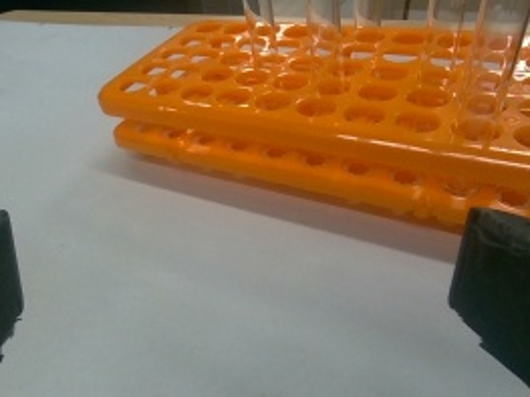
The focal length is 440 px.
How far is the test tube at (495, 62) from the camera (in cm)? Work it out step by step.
Real size ≈ 1.9 cm
Opposite edges: (470, 55), (513, 67)
Size in the image = √((513 - 470)² + (67 - 55)²) = 45 px
Depth = focal length × real size / size in the image = 440 × 1.9 / 45 = 18.6 cm
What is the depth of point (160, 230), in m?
0.232
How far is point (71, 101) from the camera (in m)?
0.371
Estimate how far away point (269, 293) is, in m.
0.191
